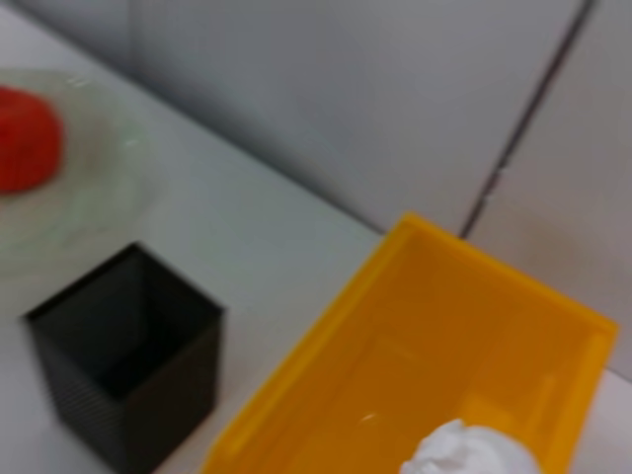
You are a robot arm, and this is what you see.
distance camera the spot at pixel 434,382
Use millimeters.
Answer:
438mm
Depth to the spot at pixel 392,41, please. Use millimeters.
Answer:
444mm
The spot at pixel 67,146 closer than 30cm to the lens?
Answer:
No
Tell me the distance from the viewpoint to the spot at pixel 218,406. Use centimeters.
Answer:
39.7cm
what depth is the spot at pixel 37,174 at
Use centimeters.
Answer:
48.0cm
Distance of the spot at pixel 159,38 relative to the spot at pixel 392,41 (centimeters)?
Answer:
25.0cm
